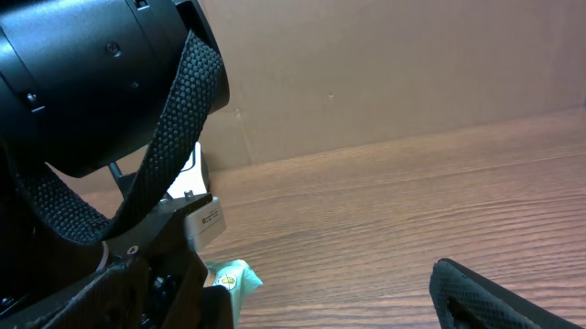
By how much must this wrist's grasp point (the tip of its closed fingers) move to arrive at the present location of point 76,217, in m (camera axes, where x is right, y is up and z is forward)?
(-0.074, 0.016, 0.007)

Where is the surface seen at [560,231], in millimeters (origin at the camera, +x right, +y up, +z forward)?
(286, -72, 311)

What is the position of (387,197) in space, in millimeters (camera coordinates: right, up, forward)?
(143, -51, 435)

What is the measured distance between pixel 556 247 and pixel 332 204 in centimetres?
25.7

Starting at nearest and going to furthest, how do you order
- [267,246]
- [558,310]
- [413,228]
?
[558,310]
[413,228]
[267,246]

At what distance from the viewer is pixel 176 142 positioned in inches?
3.54

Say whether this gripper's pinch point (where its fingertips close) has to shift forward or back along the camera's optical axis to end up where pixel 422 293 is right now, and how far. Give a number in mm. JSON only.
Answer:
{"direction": "forward", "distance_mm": 189}

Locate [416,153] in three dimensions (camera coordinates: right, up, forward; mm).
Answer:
(226, 17, 533)

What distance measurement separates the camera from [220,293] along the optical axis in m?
0.14

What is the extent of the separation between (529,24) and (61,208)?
675 mm

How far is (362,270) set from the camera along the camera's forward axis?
325 millimetres

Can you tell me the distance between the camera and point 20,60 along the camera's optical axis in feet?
0.23

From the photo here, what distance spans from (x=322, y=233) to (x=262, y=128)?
0.977ft

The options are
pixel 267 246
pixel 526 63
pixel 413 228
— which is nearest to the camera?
pixel 413 228

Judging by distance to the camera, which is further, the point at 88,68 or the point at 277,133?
the point at 277,133

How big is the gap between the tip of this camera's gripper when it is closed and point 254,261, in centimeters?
29.9

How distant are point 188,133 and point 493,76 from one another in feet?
2.04

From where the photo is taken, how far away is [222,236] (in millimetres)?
440

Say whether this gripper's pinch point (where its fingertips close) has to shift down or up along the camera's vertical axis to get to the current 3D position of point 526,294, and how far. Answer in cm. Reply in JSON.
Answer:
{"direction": "down", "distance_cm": 8.1}

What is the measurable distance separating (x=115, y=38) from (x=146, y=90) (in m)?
0.01

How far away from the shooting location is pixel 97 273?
76 millimetres

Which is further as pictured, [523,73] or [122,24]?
[523,73]

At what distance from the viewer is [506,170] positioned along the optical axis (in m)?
0.43

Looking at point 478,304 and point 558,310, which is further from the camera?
point 558,310

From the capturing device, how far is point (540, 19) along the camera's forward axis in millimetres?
495

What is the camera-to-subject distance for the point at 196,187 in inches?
20.54

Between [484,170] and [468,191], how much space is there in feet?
0.21
